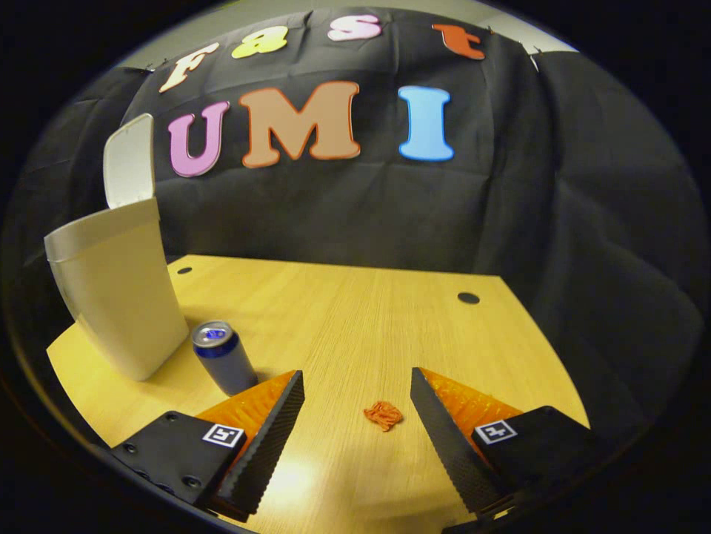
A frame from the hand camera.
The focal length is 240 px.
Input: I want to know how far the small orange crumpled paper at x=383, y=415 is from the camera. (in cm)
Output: 23.7 cm.
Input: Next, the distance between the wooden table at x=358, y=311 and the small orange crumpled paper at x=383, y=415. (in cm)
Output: 26.2 cm.
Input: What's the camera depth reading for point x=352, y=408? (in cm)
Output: 25.2 cm.
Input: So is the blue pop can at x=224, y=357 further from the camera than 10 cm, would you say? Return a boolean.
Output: True
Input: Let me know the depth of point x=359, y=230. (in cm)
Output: 74.1 cm.
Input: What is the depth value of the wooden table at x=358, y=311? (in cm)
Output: 47.8 cm.
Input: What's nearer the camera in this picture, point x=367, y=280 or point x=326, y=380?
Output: Point x=326, y=380.
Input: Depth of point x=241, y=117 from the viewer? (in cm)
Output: 60.0 cm.
